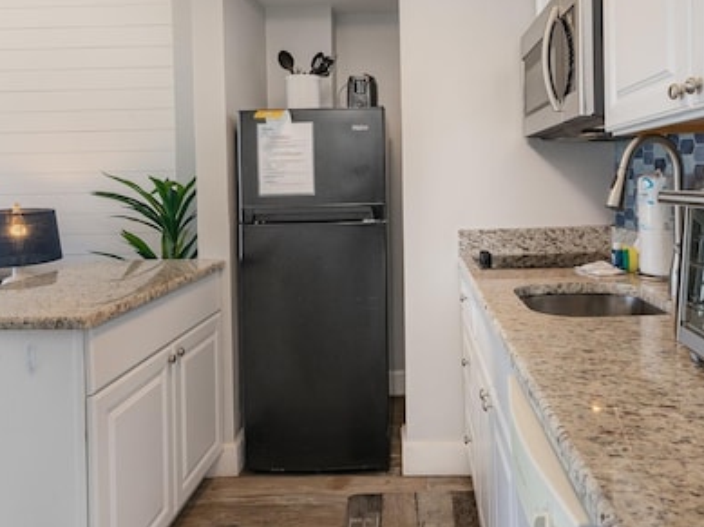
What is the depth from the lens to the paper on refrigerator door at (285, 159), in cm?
225.2
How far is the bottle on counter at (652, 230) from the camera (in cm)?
171.8
